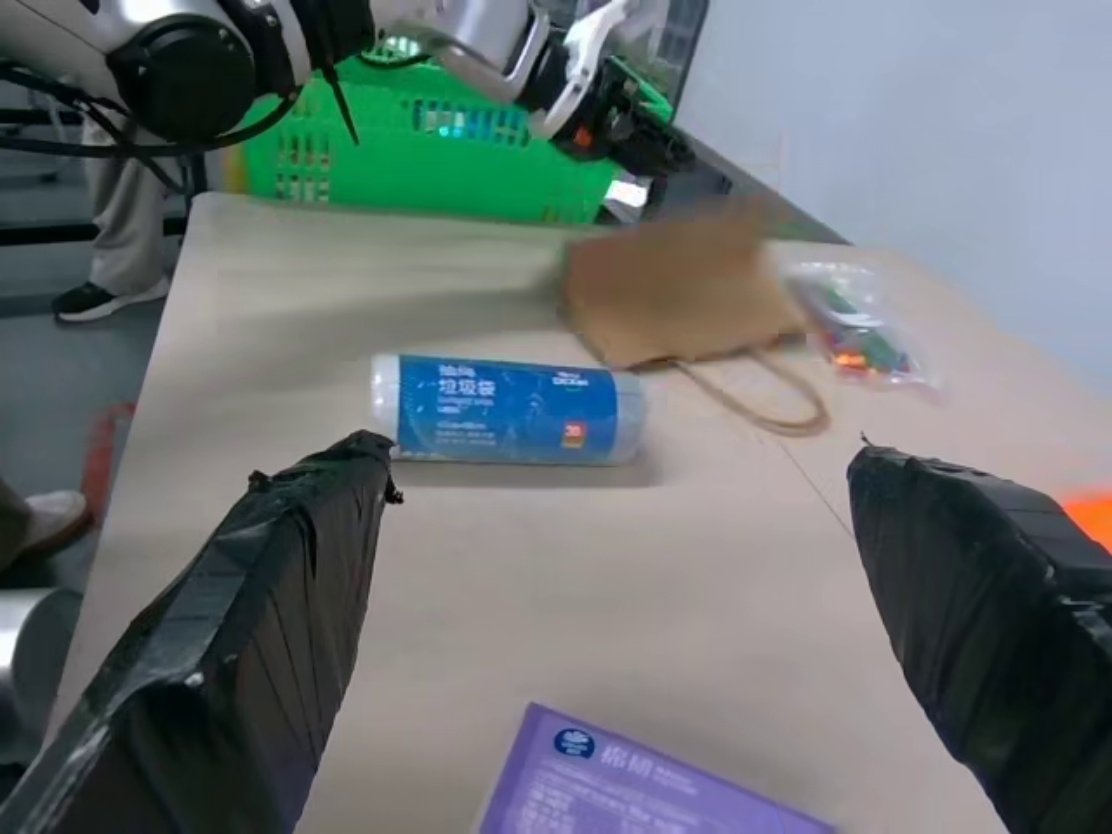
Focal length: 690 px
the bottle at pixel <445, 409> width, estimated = 5 cm.
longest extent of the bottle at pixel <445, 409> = 14 cm.
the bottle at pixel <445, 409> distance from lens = 33 cm.
